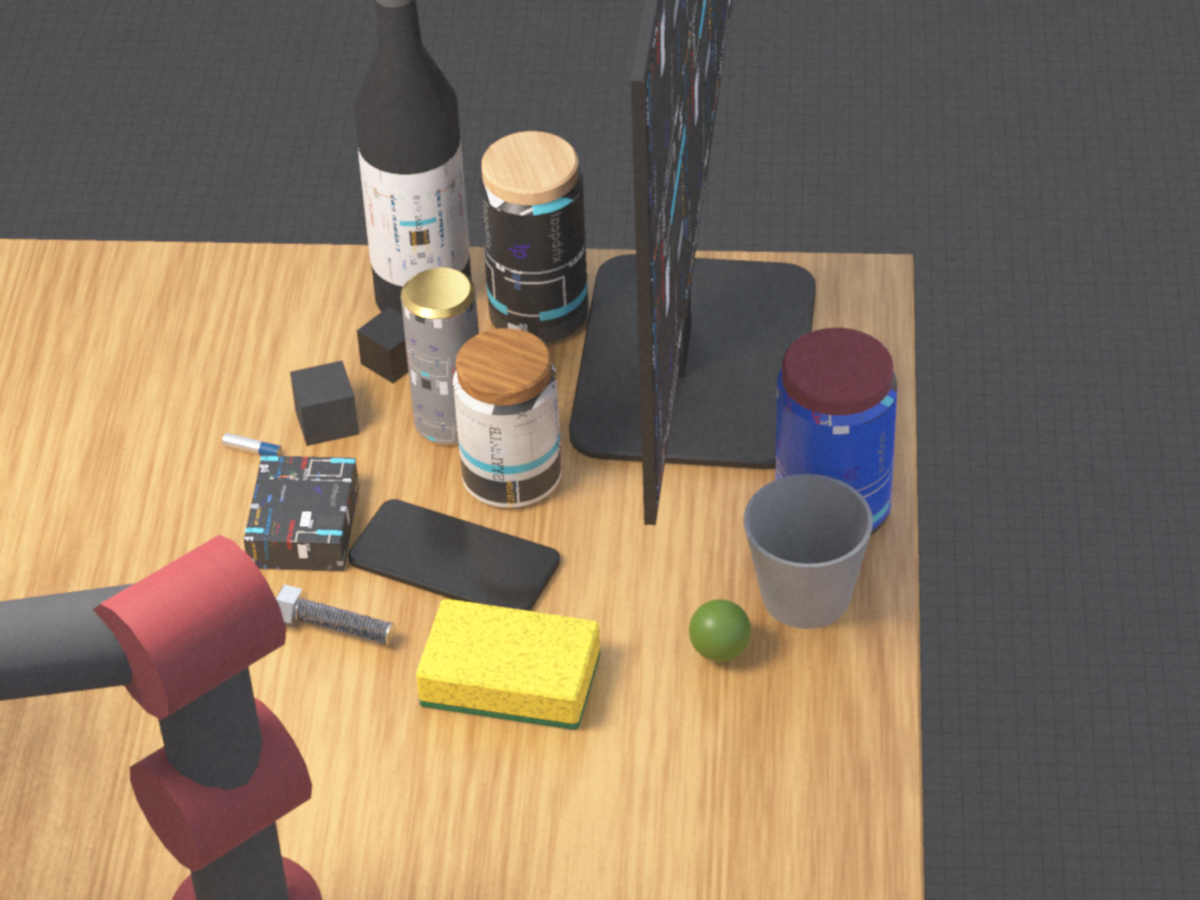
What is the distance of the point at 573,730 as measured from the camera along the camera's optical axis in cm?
206.7

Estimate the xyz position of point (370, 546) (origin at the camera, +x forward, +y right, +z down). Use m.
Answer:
(2.182, -0.162, 0.068)

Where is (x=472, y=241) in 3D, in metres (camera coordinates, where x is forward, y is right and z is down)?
(3.470, -0.144, -0.235)

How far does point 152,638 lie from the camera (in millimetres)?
1695

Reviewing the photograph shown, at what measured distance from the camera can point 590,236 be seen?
3470 mm

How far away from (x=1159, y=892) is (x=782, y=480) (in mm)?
870

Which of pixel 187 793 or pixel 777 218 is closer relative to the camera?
pixel 187 793

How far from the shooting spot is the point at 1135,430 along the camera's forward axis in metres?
3.23

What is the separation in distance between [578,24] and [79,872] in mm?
1950

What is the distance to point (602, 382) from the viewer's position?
2.29m

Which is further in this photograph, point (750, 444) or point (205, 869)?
point (750, 444)

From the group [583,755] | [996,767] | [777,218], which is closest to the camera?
[583,755]

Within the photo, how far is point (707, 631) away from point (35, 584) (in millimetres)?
482

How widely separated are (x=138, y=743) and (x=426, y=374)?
34.3 centimetres

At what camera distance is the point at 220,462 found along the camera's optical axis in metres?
2.26

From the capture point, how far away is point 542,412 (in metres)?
2.16

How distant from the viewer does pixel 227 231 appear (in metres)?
3.50

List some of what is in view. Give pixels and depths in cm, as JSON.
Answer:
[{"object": "monitor", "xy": [724, 292], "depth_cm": 235.8}, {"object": "bolt", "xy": [331, 616], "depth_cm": 212.3}]
